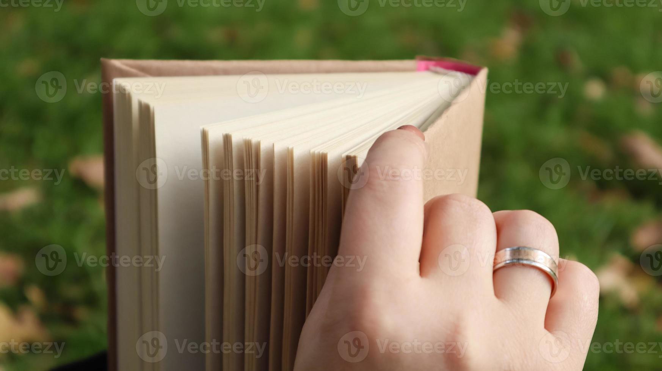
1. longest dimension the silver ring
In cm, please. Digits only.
2.0
